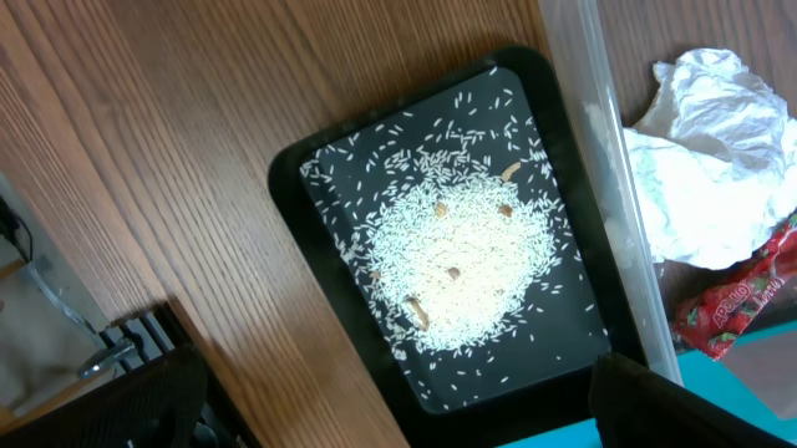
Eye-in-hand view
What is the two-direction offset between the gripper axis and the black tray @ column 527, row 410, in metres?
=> 0.105 to the right, 0.211 down
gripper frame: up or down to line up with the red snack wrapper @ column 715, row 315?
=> down
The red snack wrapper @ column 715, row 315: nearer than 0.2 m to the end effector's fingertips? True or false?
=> False
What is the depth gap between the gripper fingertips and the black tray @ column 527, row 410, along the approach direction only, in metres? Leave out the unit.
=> 0.160
